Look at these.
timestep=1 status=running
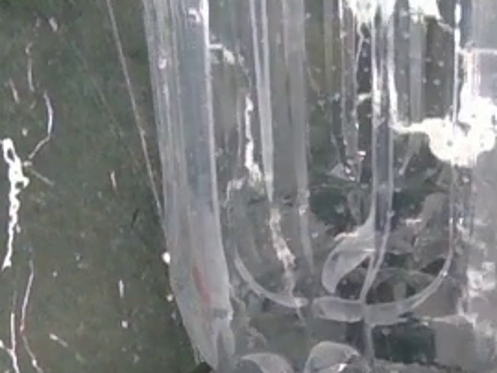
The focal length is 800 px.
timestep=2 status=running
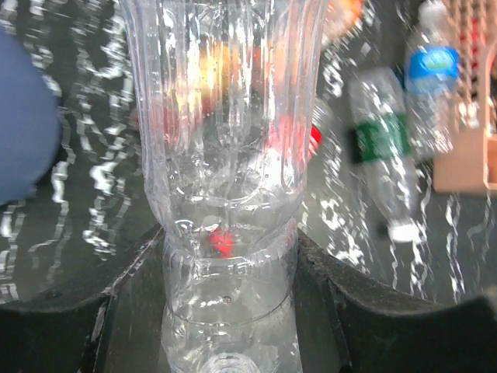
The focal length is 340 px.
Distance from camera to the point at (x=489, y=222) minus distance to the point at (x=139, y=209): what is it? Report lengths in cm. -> 8.7 cm.
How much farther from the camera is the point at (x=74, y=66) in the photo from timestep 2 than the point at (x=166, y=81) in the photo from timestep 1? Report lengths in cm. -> 26.7 cm.
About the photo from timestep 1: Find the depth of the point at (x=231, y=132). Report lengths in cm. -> 15.5 cm.
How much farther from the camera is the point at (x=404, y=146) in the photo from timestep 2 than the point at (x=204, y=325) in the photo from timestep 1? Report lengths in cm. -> 26.8 cm.
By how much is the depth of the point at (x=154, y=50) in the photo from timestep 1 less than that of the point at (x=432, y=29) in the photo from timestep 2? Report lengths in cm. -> 32.4 cm.
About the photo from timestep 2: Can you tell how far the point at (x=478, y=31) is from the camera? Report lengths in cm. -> 45.9 cm.
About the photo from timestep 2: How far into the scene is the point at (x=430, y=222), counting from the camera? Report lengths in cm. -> 50.0 cm.
